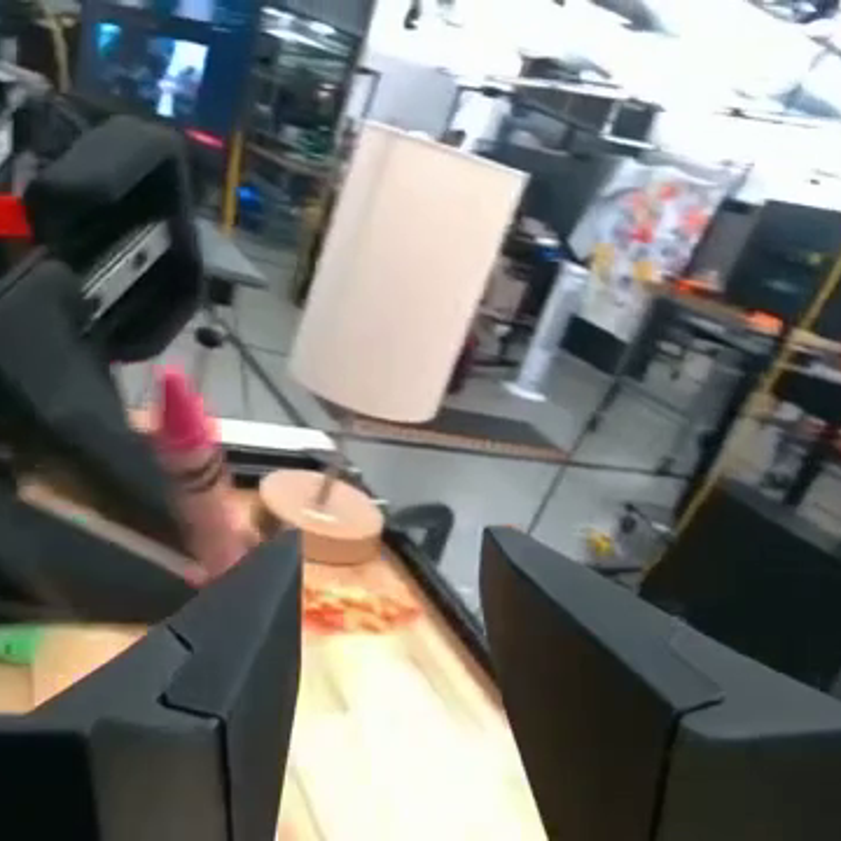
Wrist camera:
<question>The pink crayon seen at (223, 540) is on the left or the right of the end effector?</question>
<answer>Left.</answer>
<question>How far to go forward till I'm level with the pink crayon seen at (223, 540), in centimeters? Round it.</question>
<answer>2 cm.</answer>
